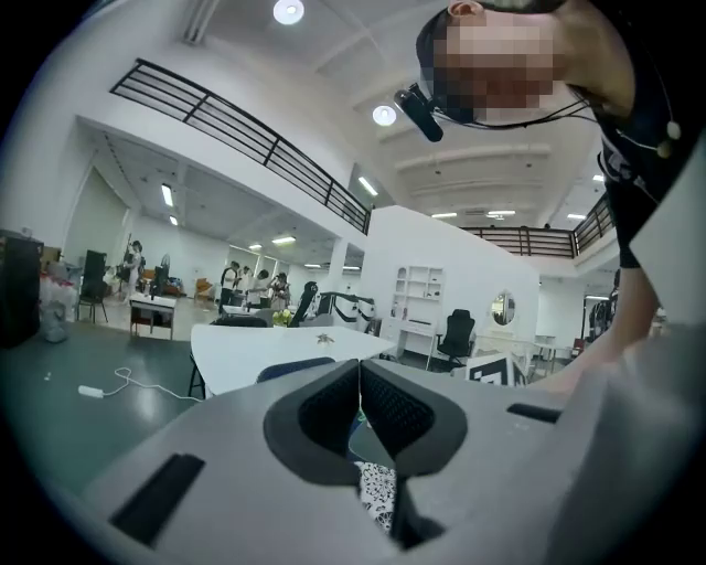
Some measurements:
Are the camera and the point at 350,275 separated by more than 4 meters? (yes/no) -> yes
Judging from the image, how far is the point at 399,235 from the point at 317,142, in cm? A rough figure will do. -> 281 centimeters
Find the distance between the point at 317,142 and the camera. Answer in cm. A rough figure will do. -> 299 centimeters
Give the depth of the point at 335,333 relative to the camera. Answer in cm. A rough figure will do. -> 119 centimeters
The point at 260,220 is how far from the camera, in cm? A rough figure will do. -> 355 centimeters
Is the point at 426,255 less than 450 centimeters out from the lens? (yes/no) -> yes
